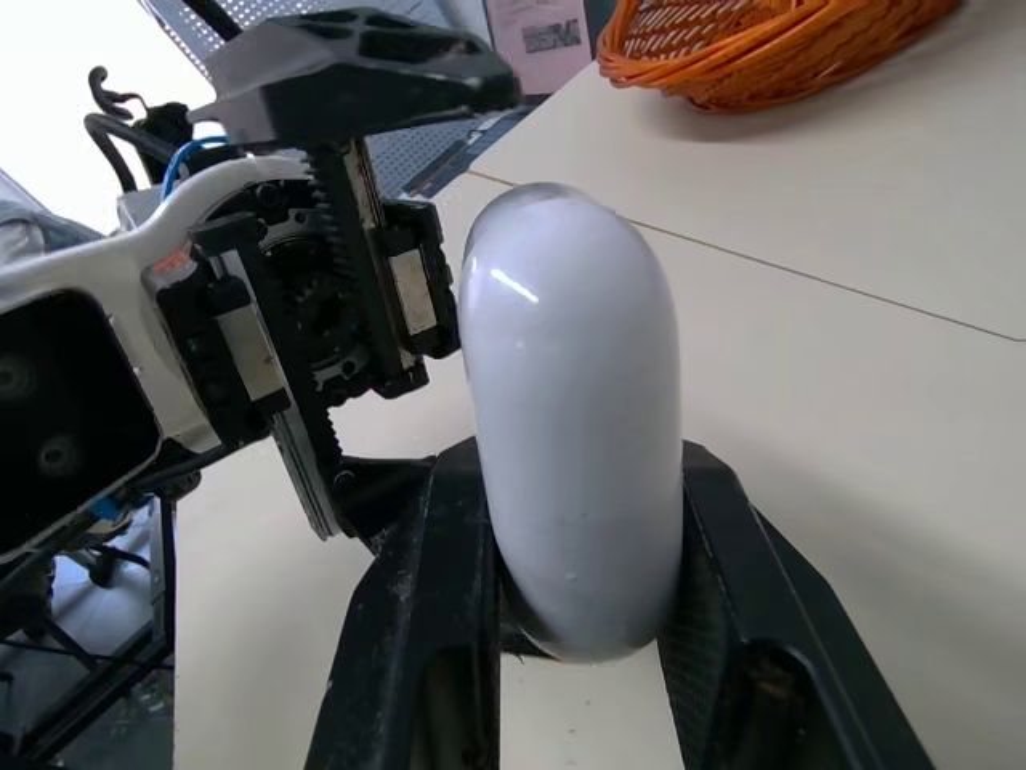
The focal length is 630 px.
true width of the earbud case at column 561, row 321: 2.2 cm.
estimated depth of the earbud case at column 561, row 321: 6.0 cm.
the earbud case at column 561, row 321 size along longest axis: 5.4 cm.
